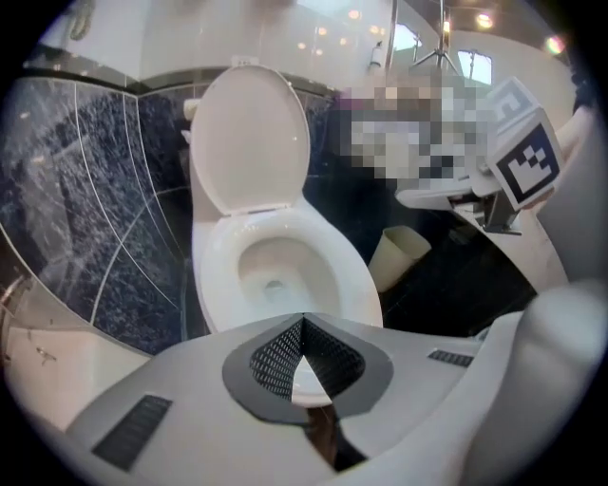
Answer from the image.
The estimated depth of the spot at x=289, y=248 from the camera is 0.456 m.
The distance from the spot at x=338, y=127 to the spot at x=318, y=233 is 0.538 m.
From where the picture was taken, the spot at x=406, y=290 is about 0.663 m away.
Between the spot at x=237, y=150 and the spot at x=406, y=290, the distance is 0.979 m.
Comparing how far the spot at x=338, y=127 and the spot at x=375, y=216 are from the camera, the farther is the spot at x=375, y=216.
